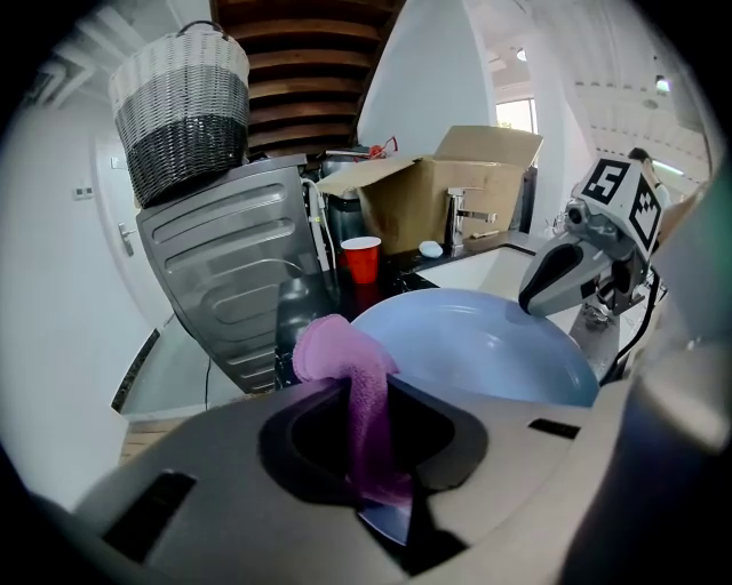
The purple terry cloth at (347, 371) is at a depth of 8.9 cm.
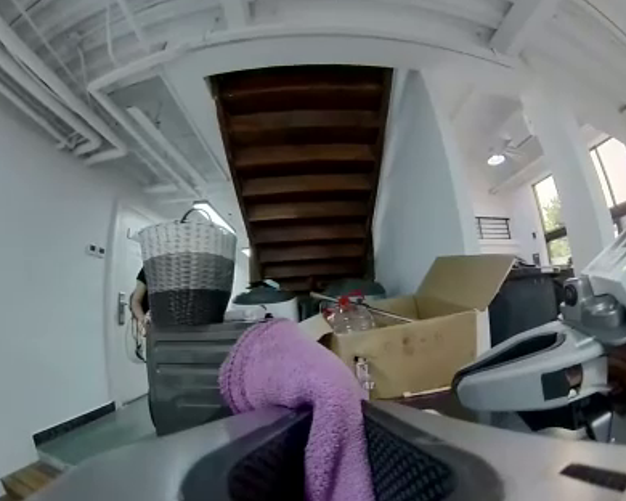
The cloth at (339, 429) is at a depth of 7.7 cm.
